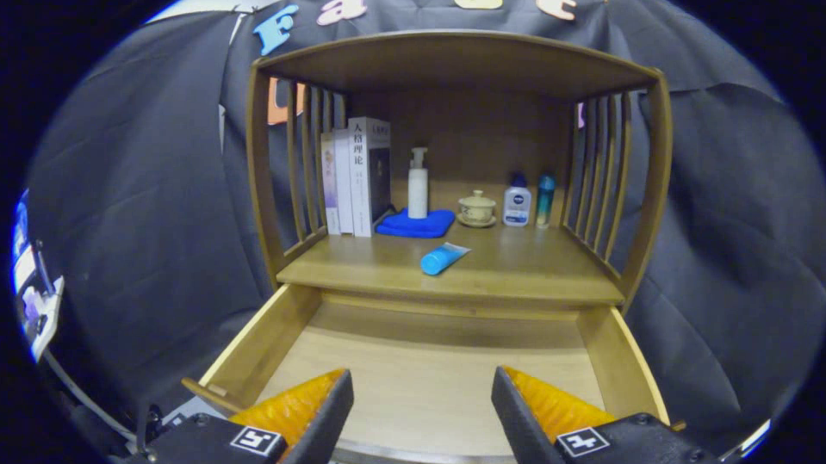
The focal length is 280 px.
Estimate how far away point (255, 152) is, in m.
0.284
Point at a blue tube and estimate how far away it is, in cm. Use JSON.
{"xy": [450, 252], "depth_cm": 41.4}
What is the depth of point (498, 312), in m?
0.459
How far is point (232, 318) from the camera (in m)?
1.045
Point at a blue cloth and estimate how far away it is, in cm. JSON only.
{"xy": [396, 226], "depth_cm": 53.6}
